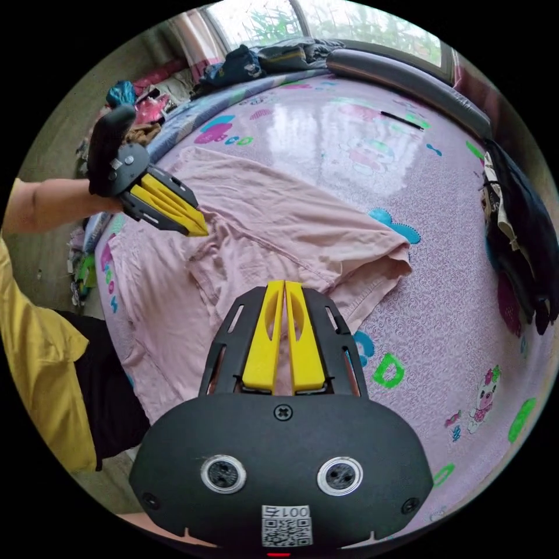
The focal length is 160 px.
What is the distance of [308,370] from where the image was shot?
0.209 feet

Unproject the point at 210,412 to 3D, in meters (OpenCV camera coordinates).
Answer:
(-0.024, 0.044, 0.042)

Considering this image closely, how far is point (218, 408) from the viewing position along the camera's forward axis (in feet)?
0.144

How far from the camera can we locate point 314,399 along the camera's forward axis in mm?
48

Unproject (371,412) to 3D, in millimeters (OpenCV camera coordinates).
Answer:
(32, 45, 41)

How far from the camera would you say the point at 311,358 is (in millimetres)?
68

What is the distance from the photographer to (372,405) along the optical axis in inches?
1.70

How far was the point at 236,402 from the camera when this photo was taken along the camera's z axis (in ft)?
0.152

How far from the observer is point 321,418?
42 mm

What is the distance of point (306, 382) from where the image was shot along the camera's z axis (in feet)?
0.195

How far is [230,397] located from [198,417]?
0.045 feet

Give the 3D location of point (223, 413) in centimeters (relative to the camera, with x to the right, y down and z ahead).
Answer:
(-1.9, 4.3, 4.3)

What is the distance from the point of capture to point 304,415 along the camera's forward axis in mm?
43
